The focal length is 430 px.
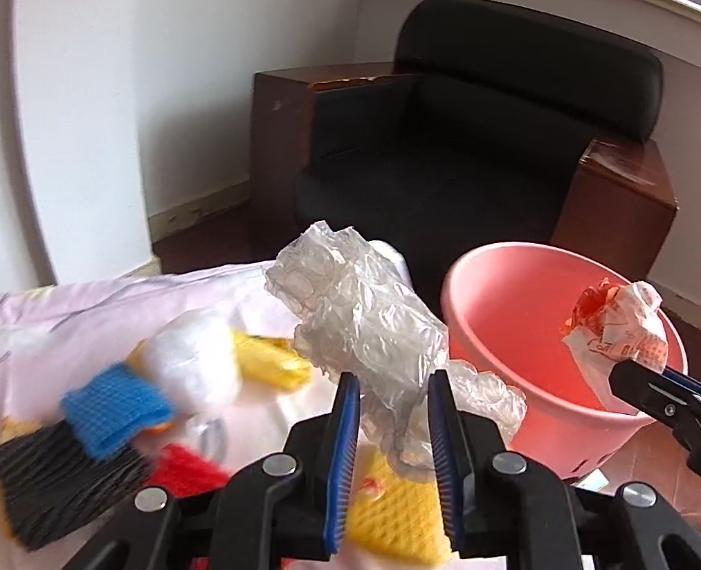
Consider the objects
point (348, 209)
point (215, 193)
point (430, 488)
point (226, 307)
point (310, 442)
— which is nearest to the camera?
point (310, 442)

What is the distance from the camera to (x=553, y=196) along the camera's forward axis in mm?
961

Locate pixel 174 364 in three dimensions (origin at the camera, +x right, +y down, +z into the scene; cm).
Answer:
(-10.2, 4.5, 22.8)

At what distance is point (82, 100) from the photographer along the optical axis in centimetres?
69.3

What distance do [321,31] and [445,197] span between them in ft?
3.188

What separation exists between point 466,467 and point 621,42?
1.293 meters

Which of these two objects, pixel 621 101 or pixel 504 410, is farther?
pixel 621 101

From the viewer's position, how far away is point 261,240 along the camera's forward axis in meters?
1.113

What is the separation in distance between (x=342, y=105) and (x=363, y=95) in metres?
0.083

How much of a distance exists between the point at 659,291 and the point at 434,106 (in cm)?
98.9

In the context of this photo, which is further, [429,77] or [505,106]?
[429,77]

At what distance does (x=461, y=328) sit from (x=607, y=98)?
996mm

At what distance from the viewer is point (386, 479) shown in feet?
0.720

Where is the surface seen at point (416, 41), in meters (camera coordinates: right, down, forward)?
(0.185, -0.740, 1.138)

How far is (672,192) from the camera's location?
0.559 meters

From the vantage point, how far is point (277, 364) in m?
0.270

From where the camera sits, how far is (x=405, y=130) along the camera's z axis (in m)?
1.186

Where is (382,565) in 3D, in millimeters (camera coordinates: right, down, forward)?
(13, 148, 190)

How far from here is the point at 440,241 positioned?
759mm

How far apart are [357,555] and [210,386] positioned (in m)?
0.125

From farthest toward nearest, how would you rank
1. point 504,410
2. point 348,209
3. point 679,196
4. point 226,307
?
point 679,196 > point 348,209 > point 226,307 > point 504,410

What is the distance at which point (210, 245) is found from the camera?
126.4 centimetres

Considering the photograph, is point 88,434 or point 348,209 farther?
point 348,209
